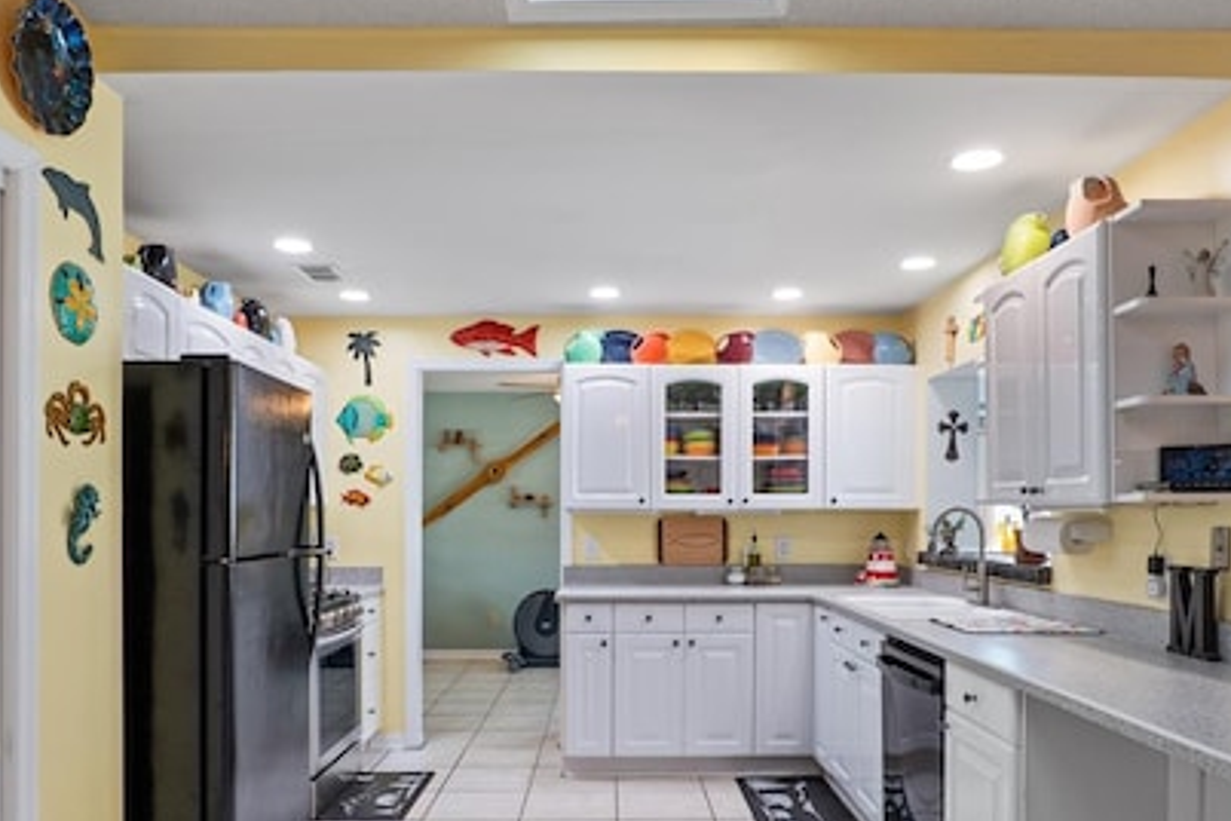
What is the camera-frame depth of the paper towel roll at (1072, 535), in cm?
315.0
